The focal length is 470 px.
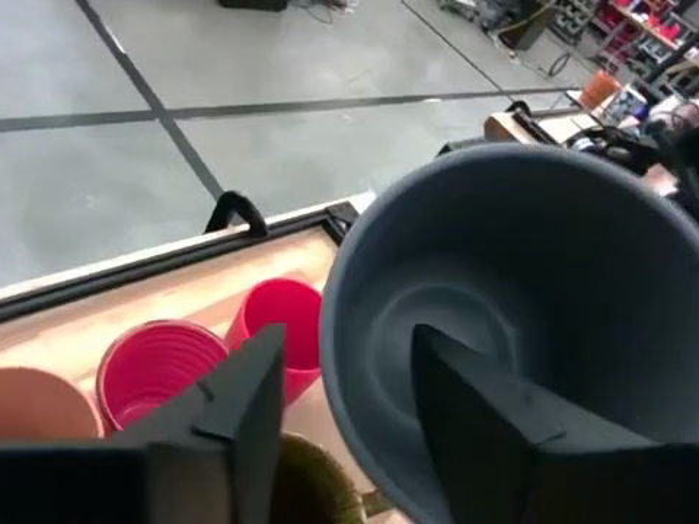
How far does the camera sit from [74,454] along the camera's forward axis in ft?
0.11

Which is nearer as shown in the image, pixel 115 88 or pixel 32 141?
pixel 32 141

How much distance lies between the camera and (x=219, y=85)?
2580 mm

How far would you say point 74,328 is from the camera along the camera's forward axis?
517 millimetres

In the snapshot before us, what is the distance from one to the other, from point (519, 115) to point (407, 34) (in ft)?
10.64

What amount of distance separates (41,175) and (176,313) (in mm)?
1456

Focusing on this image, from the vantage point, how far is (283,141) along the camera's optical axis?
8.278 feet

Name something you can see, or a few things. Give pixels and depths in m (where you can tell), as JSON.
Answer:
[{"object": "pink cup", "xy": [159, 374]}, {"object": "red cup", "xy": [299, 310], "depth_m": 0.408}]

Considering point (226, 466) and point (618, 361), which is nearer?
point (226, 466)

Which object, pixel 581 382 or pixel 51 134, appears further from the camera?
pixel 51 134

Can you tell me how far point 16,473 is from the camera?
1.25 inches

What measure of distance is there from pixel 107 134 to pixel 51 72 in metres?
0.44

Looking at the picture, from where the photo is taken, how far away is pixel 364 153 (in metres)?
2.84

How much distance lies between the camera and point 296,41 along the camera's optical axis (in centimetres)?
340.2

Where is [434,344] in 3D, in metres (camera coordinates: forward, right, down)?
(0.091, 0.016, 0.016)

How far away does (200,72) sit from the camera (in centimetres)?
257.8

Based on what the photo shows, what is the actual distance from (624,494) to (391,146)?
3101mm

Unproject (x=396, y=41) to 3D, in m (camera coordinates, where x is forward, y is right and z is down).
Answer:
(4.356, 0.424, -2.014)
